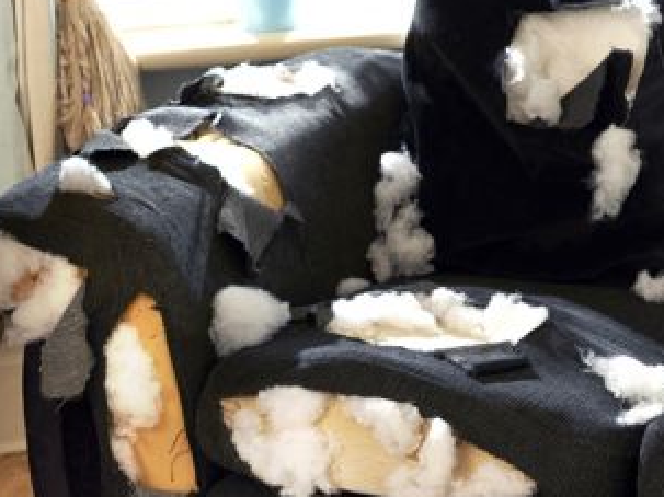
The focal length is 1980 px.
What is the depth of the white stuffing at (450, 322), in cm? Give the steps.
Endpoints: (324, 324), (549, 313)
Actual size: about 31.9 cm
Size in pixels = sqrt((549 - 324)^2 + (324 - 313)^2) = 225 px
Distance = focal length * actual size / size in pixels = 1980 * 31.9 / 225 = 280.7 cm
